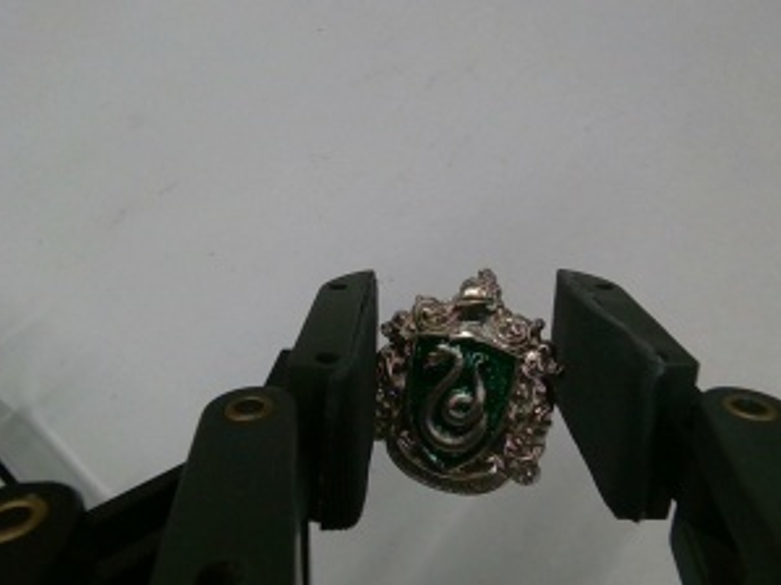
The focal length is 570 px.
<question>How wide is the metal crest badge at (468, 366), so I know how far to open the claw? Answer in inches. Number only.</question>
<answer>1.1</answer>
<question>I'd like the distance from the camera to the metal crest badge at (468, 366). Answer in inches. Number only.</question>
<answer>3.5</answer>
